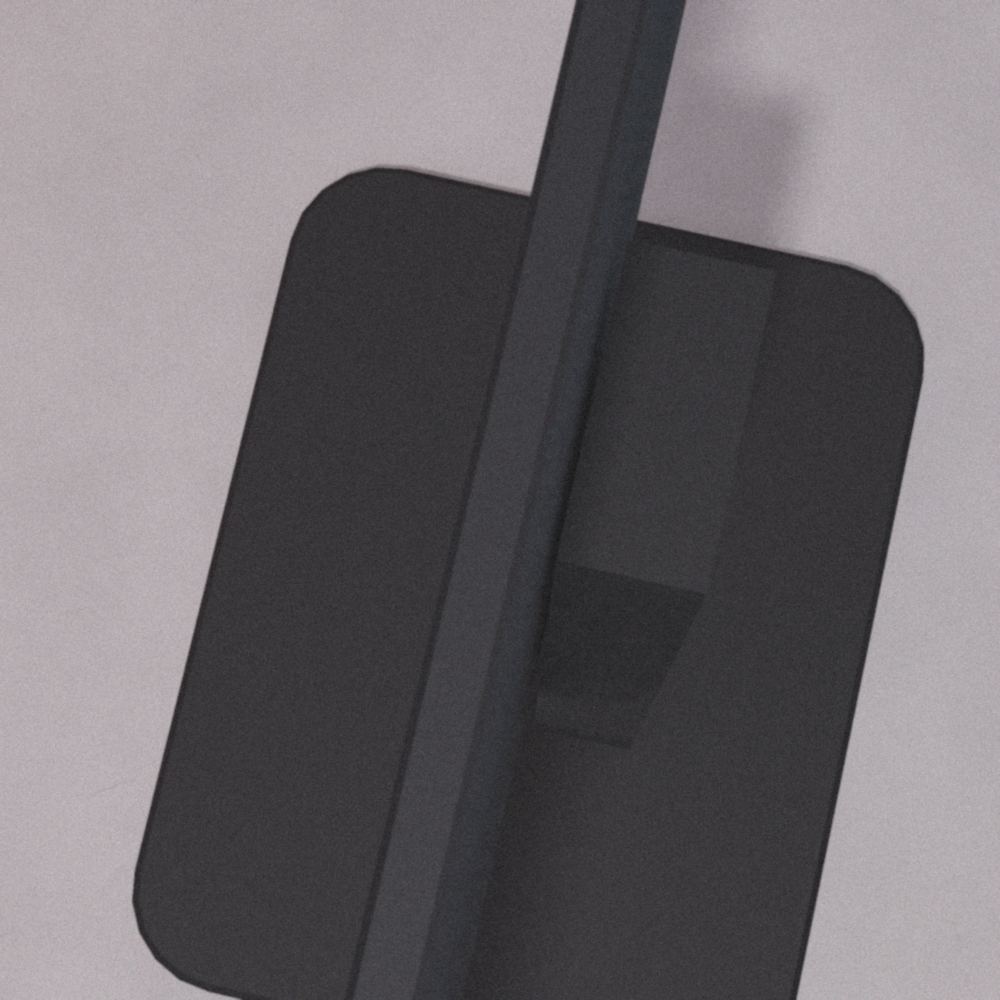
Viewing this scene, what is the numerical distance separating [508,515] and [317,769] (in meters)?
0.424

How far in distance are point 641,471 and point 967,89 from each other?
33.8 cm

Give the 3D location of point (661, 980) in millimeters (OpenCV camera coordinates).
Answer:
(40, 120, 715)

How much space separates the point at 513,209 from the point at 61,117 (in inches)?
4.92

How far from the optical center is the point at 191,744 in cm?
72.6

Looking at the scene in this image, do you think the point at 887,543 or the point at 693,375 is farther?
the point at 887,543

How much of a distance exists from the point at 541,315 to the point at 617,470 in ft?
0.502

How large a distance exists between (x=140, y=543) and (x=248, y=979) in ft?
0.384

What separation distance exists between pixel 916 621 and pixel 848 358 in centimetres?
7.1

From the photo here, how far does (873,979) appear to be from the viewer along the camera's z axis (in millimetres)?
725

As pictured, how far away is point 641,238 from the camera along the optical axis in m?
0.750

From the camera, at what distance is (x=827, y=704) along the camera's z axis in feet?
2.388

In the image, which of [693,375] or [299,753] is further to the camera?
[299,753]

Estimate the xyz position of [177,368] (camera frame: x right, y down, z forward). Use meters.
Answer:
(-0.085, -0.035, 0.753)

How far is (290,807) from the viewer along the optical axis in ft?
2.371

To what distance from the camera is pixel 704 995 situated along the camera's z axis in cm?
71.5

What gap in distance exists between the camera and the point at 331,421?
741 millimetres

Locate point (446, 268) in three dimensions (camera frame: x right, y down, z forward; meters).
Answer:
(-0.014, -0.061, 0.748)

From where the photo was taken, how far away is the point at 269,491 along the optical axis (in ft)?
2.419

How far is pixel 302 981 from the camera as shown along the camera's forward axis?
715mm
